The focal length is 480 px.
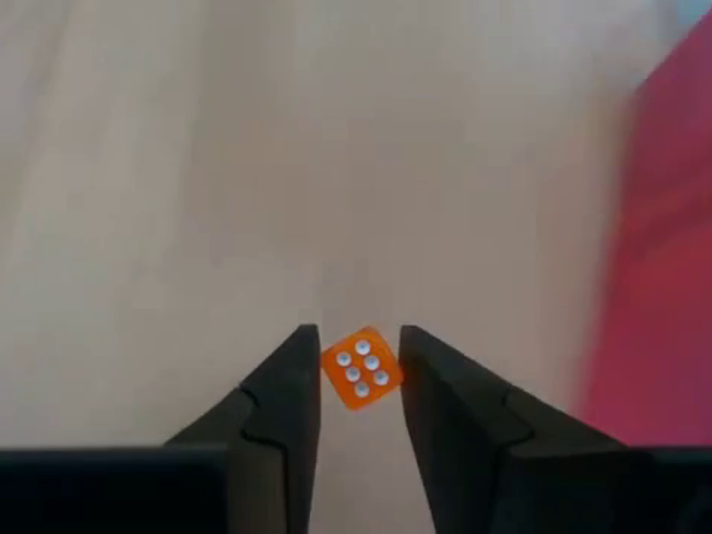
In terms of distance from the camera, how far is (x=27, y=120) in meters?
0.146

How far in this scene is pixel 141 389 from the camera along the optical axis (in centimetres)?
12.8

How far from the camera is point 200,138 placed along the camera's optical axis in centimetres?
16.5

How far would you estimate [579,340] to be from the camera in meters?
0.186

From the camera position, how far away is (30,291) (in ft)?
0.419

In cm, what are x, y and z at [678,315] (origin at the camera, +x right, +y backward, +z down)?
(10.7, -16.9, 1.6)

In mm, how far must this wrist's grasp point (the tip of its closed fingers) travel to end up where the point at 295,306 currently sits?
49

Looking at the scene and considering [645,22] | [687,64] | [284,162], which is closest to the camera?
[284,162]

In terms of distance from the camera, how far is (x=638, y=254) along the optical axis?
0.654 ft

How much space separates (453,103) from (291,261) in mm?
109

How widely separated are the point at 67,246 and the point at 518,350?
0.152 m

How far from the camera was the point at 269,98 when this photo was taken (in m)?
0.181

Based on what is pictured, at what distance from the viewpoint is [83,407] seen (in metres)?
0.122

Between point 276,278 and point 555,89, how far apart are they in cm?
17.5

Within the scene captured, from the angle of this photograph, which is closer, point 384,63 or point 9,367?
point 9,367

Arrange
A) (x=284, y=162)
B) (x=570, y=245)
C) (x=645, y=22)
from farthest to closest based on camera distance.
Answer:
(x=645, y=22), (x=570, y=245), (x=284, y=162)

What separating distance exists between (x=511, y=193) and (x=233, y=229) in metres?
0.115

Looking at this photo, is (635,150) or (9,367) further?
(635,150)

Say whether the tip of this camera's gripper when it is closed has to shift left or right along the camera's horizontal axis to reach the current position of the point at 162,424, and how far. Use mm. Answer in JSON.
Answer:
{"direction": "left", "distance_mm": 55}

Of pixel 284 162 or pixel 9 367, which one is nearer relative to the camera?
pixel 9 367

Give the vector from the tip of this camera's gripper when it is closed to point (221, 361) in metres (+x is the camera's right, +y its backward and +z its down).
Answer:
(-0.042, -0.029, 0.009)

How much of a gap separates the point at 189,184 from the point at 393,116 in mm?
89

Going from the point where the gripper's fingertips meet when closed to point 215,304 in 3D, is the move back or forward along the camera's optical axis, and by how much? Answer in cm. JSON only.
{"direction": "forward", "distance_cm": 3.5}

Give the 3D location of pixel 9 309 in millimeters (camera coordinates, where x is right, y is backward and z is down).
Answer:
(-95, -124, 12)

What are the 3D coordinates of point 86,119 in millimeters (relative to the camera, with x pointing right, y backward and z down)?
(-90, -153, -49)

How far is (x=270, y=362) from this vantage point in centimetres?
8.4

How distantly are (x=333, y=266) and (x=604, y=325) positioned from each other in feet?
0.360
